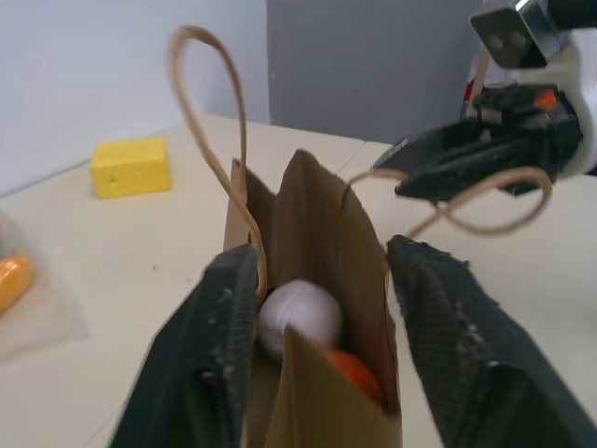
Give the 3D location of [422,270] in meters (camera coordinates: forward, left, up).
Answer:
(0.079, -0.026, -0.010)

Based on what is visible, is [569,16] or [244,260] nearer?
[244,260]

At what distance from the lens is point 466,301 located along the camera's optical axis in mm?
68

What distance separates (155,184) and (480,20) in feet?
1.588

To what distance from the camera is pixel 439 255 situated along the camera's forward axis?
0.083 m

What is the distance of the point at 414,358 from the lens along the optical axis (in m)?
0.083

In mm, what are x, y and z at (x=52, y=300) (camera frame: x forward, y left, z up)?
(367, 244, -76)

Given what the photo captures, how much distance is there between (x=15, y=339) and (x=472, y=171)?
15.13 inches

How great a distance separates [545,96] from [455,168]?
0.201 feet

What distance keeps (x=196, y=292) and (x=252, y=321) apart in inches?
0.58

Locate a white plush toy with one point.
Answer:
(298,317)

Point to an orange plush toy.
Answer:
(354, 369)

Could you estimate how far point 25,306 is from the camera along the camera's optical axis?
357 mm

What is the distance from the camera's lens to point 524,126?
0.202 m

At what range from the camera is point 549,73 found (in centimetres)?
19.6

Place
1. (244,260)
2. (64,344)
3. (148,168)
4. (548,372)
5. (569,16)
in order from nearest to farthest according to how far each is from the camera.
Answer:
(548,372) < (244,260) < (569,16) < (64,344) < (148,168)

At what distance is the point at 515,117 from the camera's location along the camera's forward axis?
203mm

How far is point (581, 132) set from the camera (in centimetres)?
19.6
